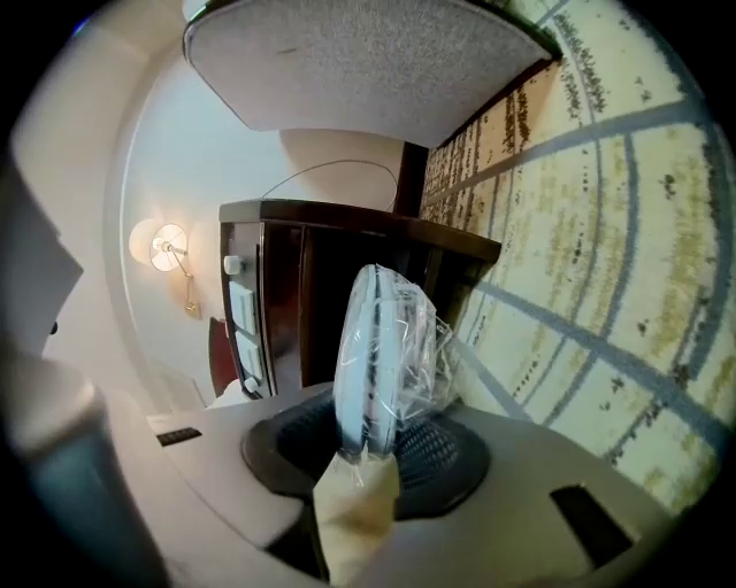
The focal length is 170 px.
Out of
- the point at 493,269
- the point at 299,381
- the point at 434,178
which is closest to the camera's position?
the point at 493,269

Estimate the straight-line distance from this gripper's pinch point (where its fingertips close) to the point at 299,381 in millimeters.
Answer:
269

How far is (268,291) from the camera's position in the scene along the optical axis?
0.835 ft

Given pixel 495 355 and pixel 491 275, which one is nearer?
pixel 495 355

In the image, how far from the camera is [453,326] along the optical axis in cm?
34.6

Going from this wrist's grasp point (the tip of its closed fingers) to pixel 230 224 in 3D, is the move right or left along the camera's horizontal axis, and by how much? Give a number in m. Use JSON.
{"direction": "left", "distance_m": 0.253}

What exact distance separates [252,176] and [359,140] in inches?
19.89

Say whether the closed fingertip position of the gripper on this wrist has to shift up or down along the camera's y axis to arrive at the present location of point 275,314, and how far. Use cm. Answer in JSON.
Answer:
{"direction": "up", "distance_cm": 2.7}

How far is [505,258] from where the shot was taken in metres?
0.224

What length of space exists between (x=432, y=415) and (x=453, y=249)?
230mm

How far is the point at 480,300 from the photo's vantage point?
0.274 m

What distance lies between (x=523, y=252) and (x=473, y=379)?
0.217 m

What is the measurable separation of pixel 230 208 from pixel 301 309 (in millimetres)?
227

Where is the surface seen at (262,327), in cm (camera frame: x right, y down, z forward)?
(-18.8, 5.2, 28.0)

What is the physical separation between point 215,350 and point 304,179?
3.616 feet

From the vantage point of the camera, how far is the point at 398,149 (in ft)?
2.001

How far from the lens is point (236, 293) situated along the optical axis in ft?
0.920

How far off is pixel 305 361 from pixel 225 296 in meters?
0.227

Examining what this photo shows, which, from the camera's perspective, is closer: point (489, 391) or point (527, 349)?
point (527, 349)

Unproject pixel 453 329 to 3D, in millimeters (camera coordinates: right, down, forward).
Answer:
(180, 65, 344)

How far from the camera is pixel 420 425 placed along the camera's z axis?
0.066 metres

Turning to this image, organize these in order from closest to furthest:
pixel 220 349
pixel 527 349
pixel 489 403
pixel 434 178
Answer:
pixel 527 349
pixel 489 403
pixel 434 178
pixel 220 349

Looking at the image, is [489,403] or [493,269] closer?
[489,403]

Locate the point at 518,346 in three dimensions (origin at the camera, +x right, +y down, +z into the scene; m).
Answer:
(0.195, 0.063, 0.182)

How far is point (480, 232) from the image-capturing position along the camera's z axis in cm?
28.9

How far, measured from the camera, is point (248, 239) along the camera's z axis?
0.811 feet

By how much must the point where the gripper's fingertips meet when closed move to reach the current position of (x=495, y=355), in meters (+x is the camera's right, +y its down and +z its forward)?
(0.196, 0.032, 0.113)
